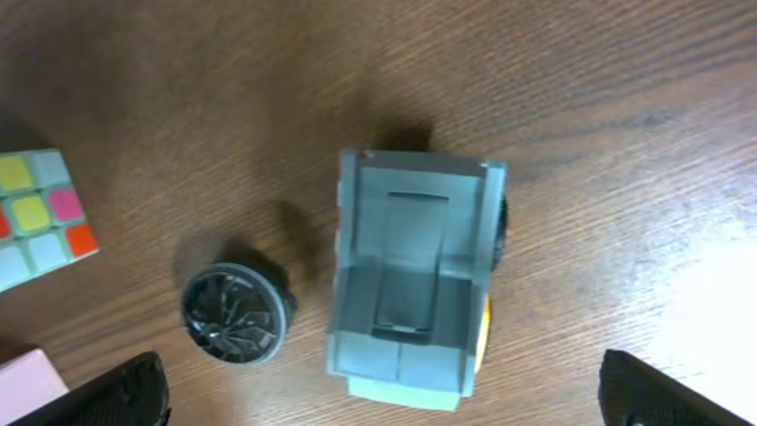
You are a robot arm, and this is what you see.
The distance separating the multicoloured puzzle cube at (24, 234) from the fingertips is 183 millimetres.
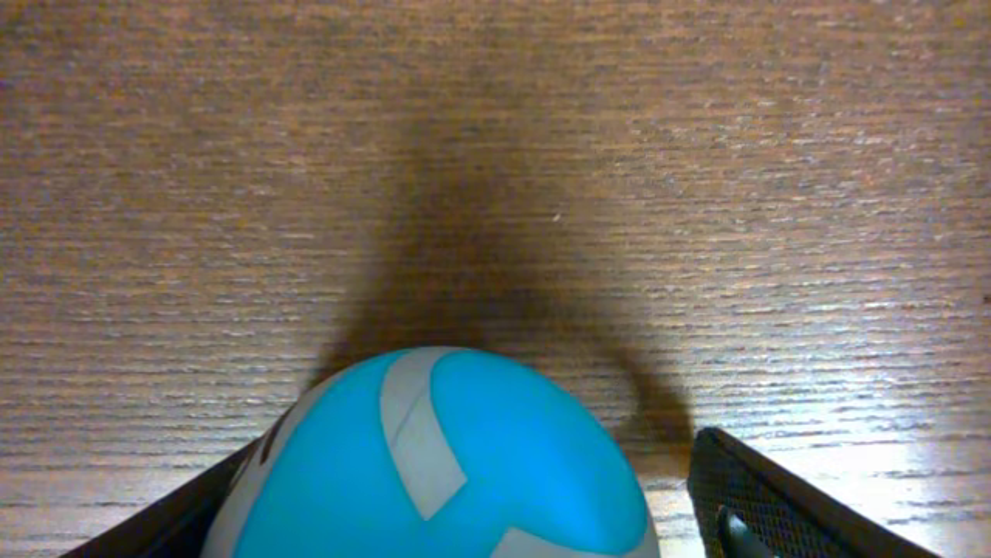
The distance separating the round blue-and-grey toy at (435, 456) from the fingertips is 29 millimetres.
